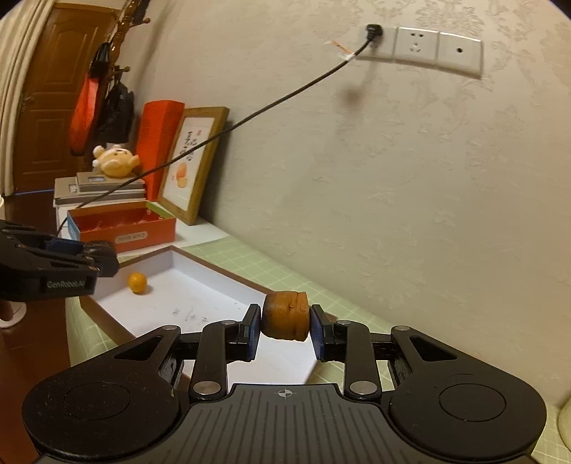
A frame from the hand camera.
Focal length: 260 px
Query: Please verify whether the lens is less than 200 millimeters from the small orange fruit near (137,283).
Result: nope
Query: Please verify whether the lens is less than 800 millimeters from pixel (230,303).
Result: yep
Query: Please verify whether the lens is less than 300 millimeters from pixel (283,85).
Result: nope
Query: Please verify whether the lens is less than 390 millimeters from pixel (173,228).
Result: nope
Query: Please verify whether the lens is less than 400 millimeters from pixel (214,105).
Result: nope
